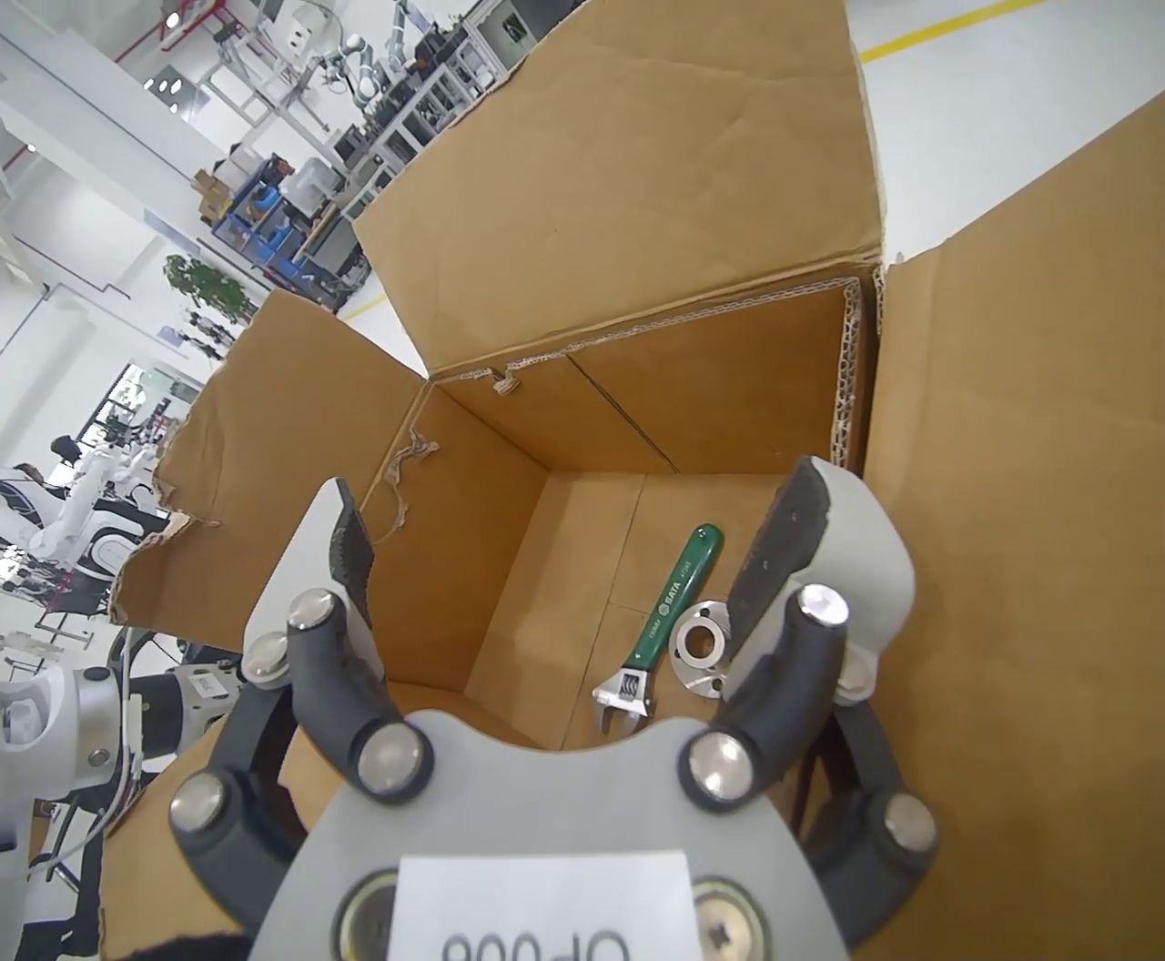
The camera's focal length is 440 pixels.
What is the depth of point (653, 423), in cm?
28.4
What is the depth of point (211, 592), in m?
0.253
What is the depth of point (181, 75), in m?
4.462
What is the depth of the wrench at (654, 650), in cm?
29.1
